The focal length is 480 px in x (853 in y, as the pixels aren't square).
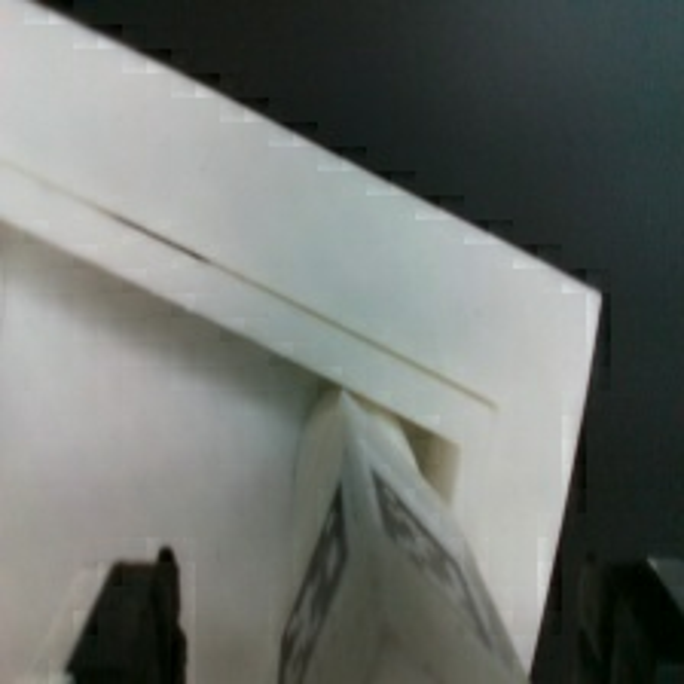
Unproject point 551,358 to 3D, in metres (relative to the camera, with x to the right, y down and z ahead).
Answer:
(0.047, 0.003, 0.110)

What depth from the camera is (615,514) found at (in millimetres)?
145

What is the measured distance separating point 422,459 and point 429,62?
6.1 cm

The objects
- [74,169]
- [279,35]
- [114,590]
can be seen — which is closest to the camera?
[114,590]

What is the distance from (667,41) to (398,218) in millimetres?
89

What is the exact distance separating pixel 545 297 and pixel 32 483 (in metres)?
0.136

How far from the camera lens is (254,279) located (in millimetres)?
105

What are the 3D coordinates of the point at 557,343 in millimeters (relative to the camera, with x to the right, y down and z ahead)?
(48, 1, 110)

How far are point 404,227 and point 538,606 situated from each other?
0.196ft

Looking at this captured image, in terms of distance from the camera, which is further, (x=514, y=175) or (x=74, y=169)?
(x=514, y=175)

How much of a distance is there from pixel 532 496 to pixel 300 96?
8.2 centimetres

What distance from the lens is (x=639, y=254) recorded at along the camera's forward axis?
0.139m

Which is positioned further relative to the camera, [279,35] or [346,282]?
[279,35]

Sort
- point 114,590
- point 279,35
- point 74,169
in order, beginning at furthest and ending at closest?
point 279,35
point 74,169
point 114,590

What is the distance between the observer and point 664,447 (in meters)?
0.144

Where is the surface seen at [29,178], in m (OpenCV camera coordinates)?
(-0.066, -0.019, 0.101)

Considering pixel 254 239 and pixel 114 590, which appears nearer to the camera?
pixel 114 590

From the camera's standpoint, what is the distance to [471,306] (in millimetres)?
108

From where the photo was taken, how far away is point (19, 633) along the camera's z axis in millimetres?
136

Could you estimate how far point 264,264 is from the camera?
0.344ft

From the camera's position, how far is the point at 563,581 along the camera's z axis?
5.76 inches

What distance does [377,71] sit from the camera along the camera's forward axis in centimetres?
13.1
